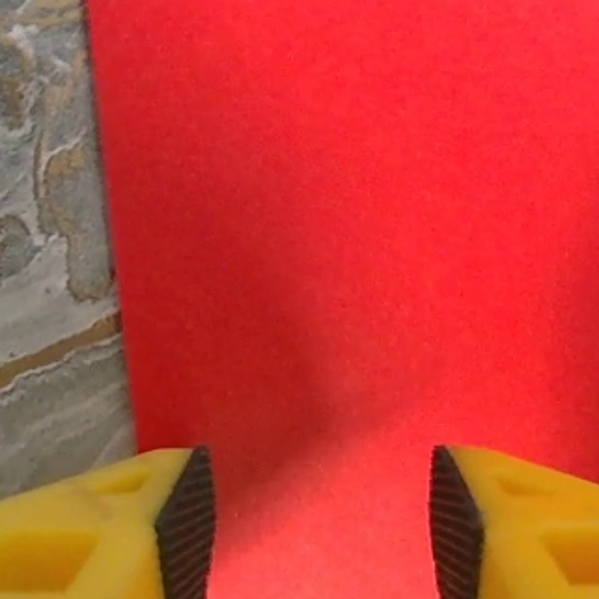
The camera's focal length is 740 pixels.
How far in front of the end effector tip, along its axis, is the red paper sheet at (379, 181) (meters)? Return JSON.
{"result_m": 0.030}
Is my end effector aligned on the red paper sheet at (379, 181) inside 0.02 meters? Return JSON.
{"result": false}
